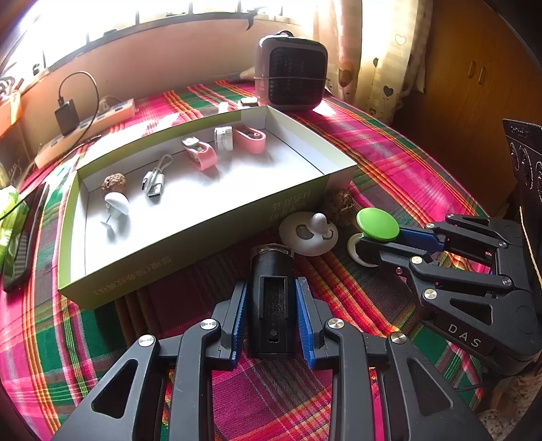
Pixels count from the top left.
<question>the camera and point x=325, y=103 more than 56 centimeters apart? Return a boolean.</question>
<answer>false</answer>
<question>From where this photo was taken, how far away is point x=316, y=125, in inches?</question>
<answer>~11.3 inches</answer>
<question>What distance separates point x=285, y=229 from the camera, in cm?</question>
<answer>~14.1 centimeters</answer>
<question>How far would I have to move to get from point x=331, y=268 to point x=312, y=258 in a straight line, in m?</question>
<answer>~0.015 meters</answer>
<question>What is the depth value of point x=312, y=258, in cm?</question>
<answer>~14.7 centimeters</answer>
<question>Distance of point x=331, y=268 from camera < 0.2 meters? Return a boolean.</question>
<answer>true</answer>
